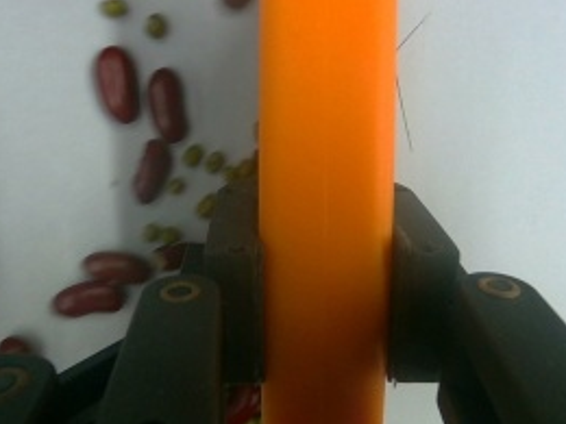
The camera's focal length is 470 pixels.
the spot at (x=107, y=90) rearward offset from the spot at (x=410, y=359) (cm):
3.9
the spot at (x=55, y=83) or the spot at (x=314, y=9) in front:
spot at (x=314, y=9)
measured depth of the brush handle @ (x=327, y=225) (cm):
6.4
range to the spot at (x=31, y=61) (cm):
9.9
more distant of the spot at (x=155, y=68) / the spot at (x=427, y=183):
spot at (x=427, y=183)
